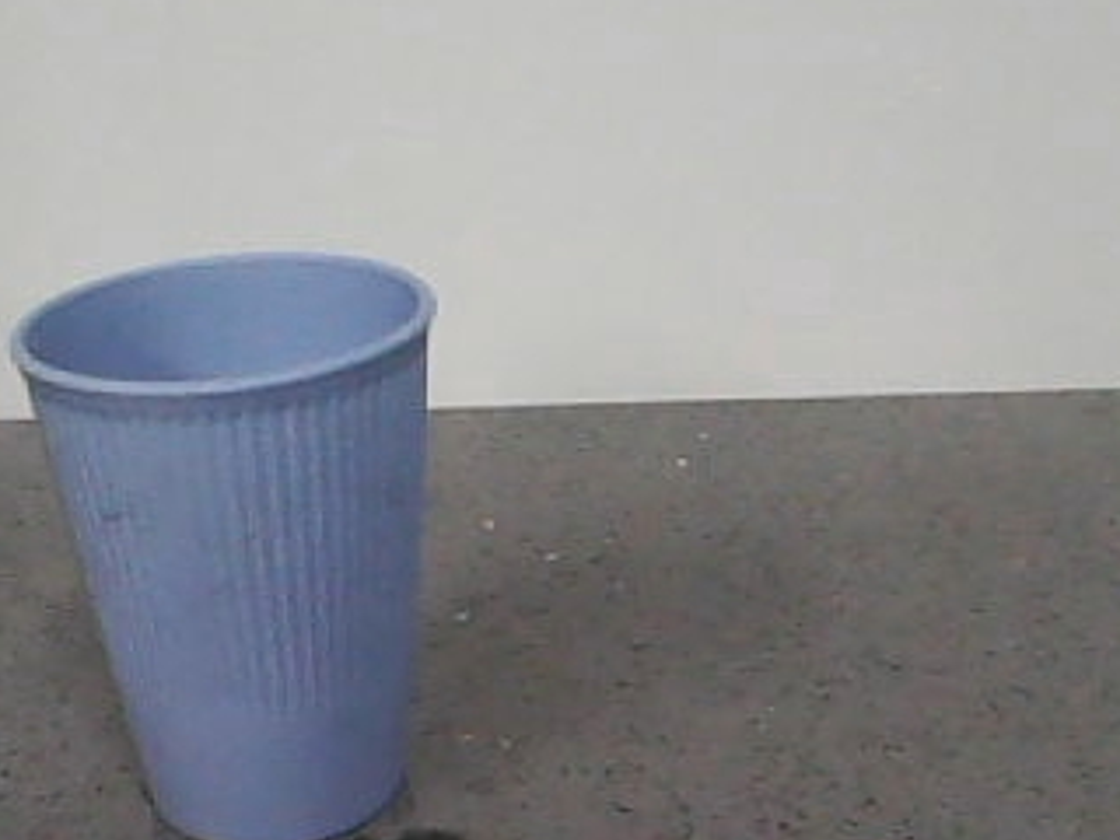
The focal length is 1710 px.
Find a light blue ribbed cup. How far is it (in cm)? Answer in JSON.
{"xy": [229, 400], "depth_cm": 29.6}
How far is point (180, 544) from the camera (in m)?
0.312
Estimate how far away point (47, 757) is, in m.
0.394
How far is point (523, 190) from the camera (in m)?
0.551
